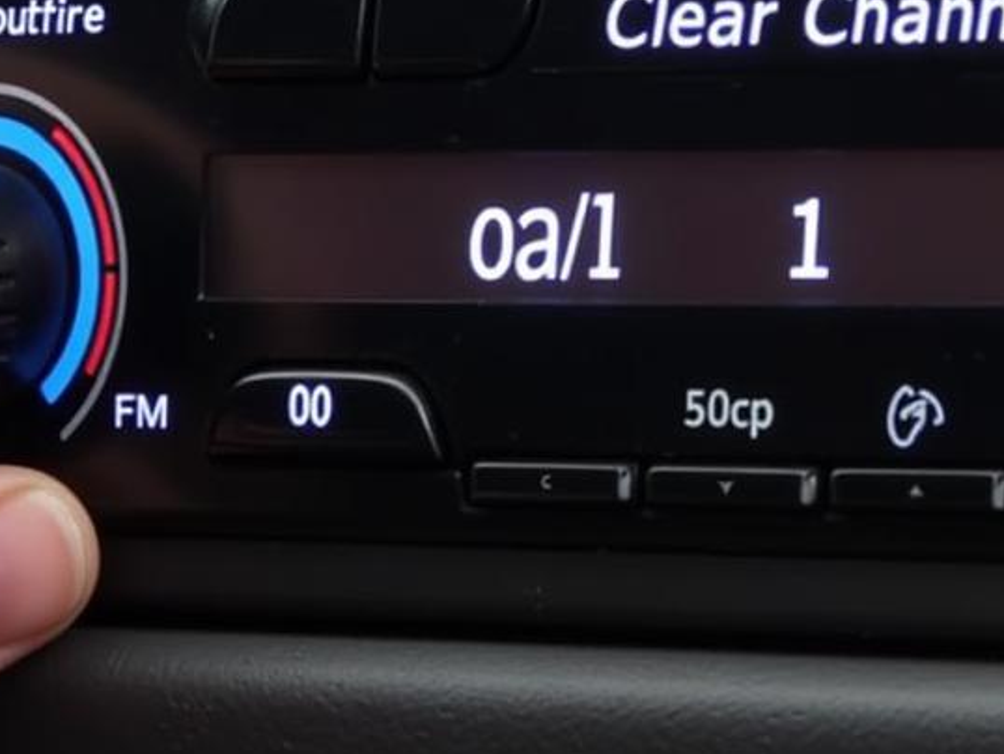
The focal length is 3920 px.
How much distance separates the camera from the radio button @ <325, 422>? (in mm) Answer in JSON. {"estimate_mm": 396}
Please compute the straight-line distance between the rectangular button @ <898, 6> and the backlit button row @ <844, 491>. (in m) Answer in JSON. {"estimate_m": 0.048}
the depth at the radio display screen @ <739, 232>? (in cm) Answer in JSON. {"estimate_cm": 38.6}
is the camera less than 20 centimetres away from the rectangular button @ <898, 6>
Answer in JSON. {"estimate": false}
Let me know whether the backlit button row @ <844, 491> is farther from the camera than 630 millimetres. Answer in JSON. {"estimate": false}
